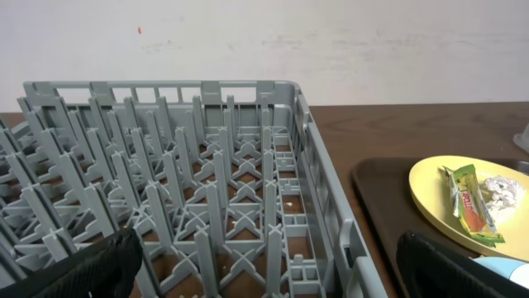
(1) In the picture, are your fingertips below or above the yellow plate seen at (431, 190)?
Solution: Below
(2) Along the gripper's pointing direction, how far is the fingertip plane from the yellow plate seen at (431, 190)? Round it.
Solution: 23 centimetres
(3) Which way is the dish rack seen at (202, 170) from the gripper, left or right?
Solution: Left
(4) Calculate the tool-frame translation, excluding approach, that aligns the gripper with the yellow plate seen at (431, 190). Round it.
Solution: Right by 22 centimetres, down by 14 centimetres
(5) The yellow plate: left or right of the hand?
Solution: Right
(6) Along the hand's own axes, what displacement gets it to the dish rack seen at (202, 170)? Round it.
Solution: Left by 9 centimetres, down by 12 centimetres, forward by 26 centimetres
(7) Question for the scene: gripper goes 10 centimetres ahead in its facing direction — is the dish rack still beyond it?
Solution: Yes
